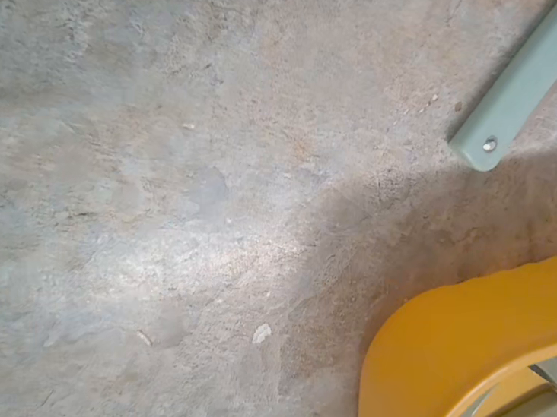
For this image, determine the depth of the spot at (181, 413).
214 millimetres
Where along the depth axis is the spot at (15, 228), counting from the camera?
168 millimetres
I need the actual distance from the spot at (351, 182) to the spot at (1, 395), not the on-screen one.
145 millimetres
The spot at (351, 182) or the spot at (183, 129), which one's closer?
the spot at (183, 129)
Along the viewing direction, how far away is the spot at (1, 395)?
187 millimetres
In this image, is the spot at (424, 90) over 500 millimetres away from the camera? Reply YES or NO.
NO
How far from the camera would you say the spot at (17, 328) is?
180 millimetres
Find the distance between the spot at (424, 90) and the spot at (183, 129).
91 millimetres
